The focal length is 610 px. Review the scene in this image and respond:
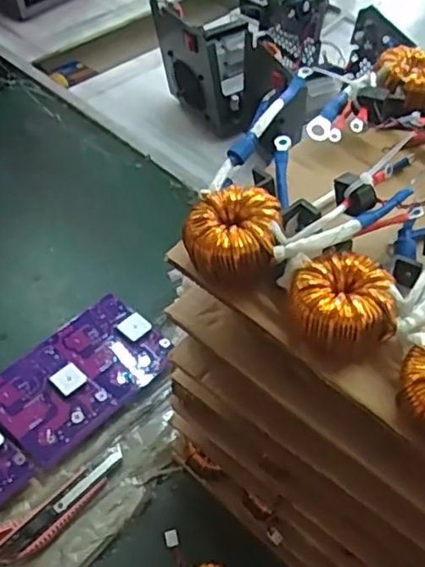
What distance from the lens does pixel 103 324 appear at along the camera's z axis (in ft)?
2.444

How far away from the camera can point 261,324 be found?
38.2 centimetres

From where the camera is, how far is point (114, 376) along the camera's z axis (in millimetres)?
698

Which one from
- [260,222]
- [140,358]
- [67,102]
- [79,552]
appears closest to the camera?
[260,222]

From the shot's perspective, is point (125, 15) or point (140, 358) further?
point (125, 15)

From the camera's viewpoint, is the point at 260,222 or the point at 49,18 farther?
the point at 49,18

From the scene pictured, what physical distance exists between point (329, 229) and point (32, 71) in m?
0.928

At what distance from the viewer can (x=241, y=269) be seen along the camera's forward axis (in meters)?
0.378

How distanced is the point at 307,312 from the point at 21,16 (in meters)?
1.139

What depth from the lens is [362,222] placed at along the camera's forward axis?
0.369 meters

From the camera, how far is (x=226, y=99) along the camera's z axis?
97.5 cm

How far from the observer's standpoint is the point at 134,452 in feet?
2.210

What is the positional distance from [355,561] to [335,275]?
0.274 metres

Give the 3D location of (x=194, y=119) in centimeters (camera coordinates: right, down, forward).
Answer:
(-2.9, -27.1, 102.6)

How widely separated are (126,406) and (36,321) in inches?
6.58

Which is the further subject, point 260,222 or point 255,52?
point 255,52

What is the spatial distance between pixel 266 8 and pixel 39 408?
803 mm

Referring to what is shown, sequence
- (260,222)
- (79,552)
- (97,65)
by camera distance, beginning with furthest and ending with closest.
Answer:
(97,65), (79,552), (260,222)

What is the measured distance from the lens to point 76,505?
62.7cm

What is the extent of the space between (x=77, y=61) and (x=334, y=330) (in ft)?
3.422

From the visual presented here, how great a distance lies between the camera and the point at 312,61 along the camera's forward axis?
1.050m

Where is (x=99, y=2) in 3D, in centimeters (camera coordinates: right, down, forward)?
(-22.8, -57.1, 126.8)

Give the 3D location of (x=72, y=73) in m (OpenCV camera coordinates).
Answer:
(-0.272, -0.410, 1.218)
